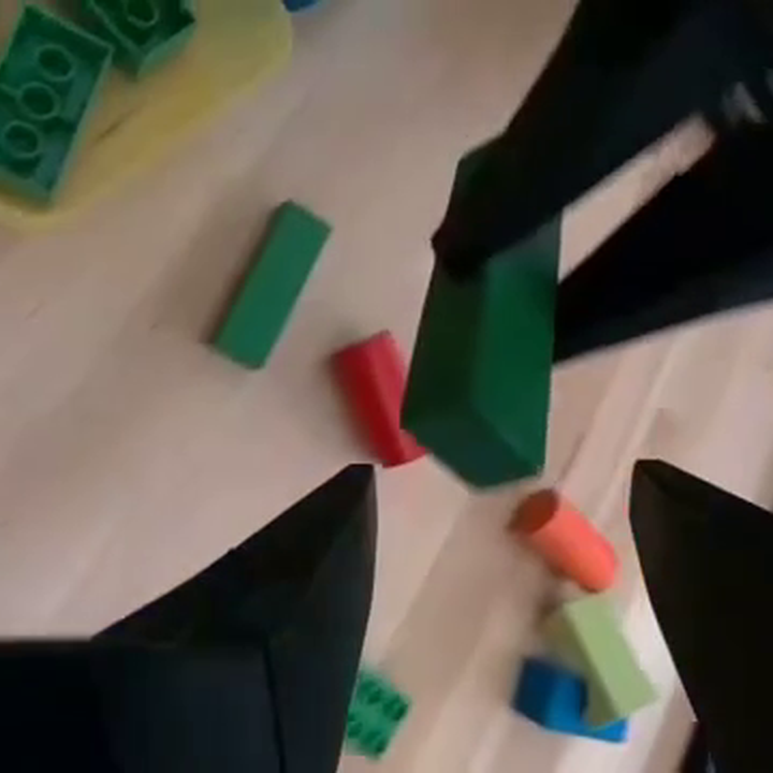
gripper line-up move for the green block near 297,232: Left 0.07 m; up 0.01 m
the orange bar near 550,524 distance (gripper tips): 0.27 m
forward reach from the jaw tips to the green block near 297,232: 0.22 m
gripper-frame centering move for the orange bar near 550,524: Right 0.05 m; down 0.14 m
